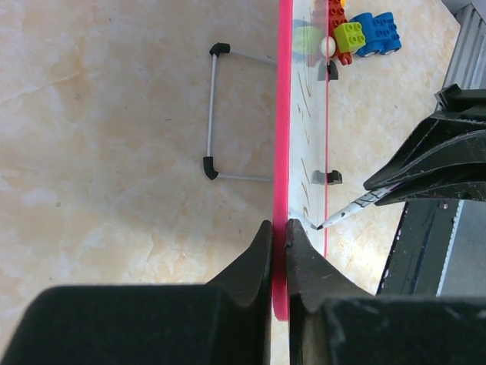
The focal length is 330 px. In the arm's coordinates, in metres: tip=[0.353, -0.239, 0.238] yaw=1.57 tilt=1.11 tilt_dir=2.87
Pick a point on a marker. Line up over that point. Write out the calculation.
Marker: pixel (374, 195)
Spot straight below the gripper: (178, 235)
Error right in the image ≈ 0.129 m
Error up in the image ≈ 0.032 m
Image right, in the arm's axes = (cos(yaw), sin(yaw)) = (cos(1.57), sin(1.57)) = (0.001, 1.000)
Image up, in the arm's axes = (-sin(yaw), cos(yaw)) = (-1.000, 0.001)
Move = error right × image right + error up × image up = 0.129 × (0.001, 1.000) + 0.032 × (-1.000, 0.001) = (-0.032, 0.129) m
Goal = tip + move = (0.353, -0.239) + (-0.032, 0.129) = (0.321, -0.110) m
Length of the move = √((-0.032)² + 0.129²) = 0.133 m
Lined up before the move (within 0.02 m)? 0.133 ≥ 0.02, so no
